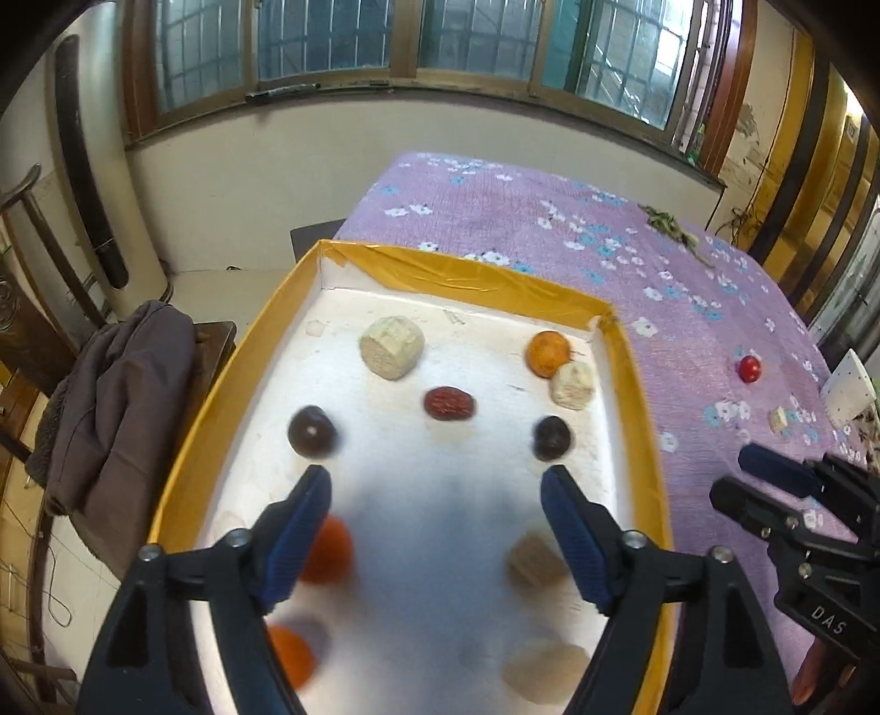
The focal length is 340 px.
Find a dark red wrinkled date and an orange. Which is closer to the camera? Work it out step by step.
Dark red wrinkled date: pixel (444, 403), depth ≈ 18.7 cm
Orange: pixel (548, 351), depth ≈ 20.9 cm
Depths: 18.7 < 20.9
Closer to the camera: dark red wrinkled date
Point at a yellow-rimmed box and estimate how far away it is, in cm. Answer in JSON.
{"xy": [411, 475], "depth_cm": 17.2}
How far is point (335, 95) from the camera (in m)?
0.842
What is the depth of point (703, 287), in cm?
36.5
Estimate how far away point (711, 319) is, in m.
0.313
